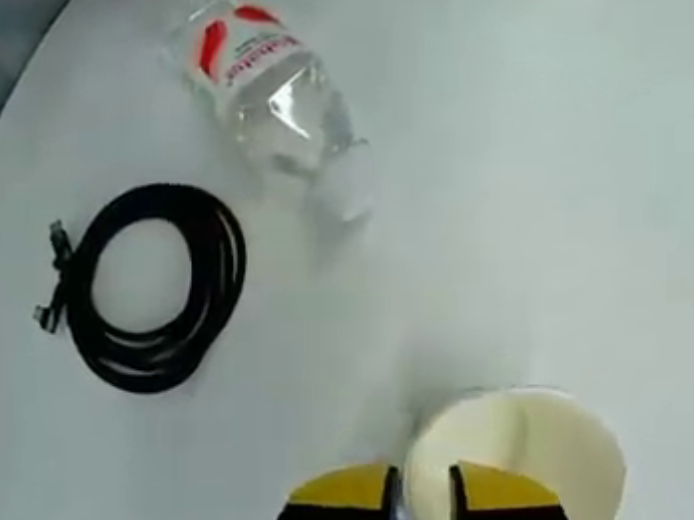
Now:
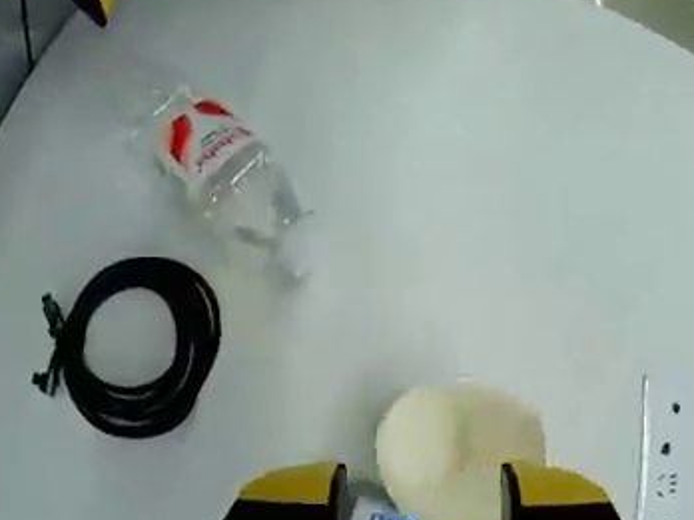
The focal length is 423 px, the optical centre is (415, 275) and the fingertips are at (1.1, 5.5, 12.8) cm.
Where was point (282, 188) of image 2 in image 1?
[334, 109]
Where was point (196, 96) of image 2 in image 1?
[239, 1]
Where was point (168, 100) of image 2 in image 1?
[206, 6]
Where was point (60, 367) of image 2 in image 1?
[63, 304]
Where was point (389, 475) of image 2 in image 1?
[418, 473]
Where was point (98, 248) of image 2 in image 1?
[118, 172]
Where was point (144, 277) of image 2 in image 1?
[162, 207]
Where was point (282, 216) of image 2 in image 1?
[331, 142]
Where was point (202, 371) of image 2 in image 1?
[219, 319]
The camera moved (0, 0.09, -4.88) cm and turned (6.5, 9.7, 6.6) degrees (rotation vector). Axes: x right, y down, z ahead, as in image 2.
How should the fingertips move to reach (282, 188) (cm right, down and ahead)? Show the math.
In image 1: (334, 109)
Lens distortion: small
Corrected for the turn = (334, 109) rotated by (-6.5, -9.7, -6.6) degrees = (245, 170)
Disparity in x = 245 - 282 = -37 px
Pixels from centre = 245 - 415 = -170 px
Depth = (focal length * move right - pixels from centre * move ahead) / disparity = (423 * 0 - (-170) * (-4.88)) / (-37) = (0 - 829.6) / (-37) = -829.6 / (-37) = 22.4 cm
Right of the camera: about -7.4 cm
Down from the camera: about -4.9 cm
From the fingertips = (right, down, depth) - fingertips = (-7.4, -4.9, 22.4) - (1.1, 5.5, 12.8) = (-8.5, -10.4, 9.6) cm
If I closed now, would that point be between the fingertips? no
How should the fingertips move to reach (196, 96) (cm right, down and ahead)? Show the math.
In image 1: (239, 1)
Lens distortion: significant, but it mostly cancels in the depth
Corrected for the turn = (239, 1) rotated by (-6.5, -9.7, -6.6) degrees = (133, 69)
Disparity in x = 133 - 196 = -63 px
Pixels from centre = 133 - 415 = -282 px
Depth = (focal length * move right - pixels from centre * move ahead) / disparity = (423 * 0 - (-282) * (-4.88)) / (-63) = (0 - 1376.16) / (-63) = -1376.16 / (-63) = 21.8 cm
Right of the camera: about -13.4 cm
Down from the camera: about -11.0 cm
From the fingertips = (right, down, depth) - fingertips = (-13.4, -11.0, 21.8) - (1.1, 5.5, 12.8) = (-14.5, -16.5, 9.0) cm
If I closed now, would that point be between the fingertips? no
